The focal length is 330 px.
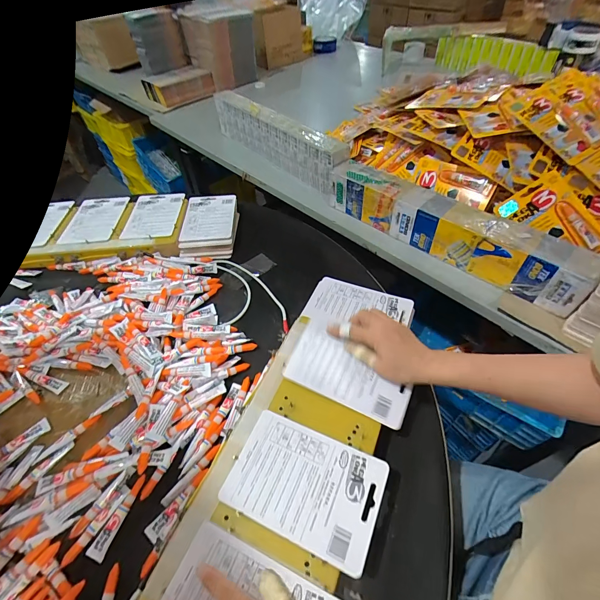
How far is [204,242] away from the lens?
681mm

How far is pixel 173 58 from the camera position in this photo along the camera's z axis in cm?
123.7

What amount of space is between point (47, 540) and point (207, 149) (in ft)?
3.14

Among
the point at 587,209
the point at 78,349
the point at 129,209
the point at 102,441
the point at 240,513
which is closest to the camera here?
the point at 240,513

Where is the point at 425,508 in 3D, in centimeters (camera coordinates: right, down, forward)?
(14.6, 24.1, 38.0)

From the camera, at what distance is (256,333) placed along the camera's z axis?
54.8 centimetres

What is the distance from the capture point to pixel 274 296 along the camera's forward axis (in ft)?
1.99

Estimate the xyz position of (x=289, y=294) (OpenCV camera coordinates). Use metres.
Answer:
(-0.021, -0.011, 0.626)

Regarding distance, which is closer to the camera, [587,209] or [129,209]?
[587,209]

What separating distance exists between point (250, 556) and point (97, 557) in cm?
17.4

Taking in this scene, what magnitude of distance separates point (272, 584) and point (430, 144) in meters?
0.80

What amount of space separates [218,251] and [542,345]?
609mm

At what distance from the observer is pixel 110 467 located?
401 millimetres

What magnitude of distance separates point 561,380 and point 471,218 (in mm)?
343

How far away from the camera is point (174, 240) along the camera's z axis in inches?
26.38

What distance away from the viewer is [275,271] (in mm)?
649

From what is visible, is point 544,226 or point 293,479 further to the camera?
point 544,226

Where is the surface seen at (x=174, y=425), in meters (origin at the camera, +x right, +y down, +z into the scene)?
(-0.169, 0.169, 0.440)

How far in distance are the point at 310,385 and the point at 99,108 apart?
204.7 cm

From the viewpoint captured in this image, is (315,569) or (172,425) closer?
(315,569)

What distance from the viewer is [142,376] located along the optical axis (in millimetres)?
494

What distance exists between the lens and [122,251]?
0.67m

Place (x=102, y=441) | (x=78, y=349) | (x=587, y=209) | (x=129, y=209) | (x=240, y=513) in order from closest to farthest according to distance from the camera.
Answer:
(x=240, y=513) < (x=102, y=441) < (x=78, y=349) < (x=587, y=209) < (x=129, y=209)
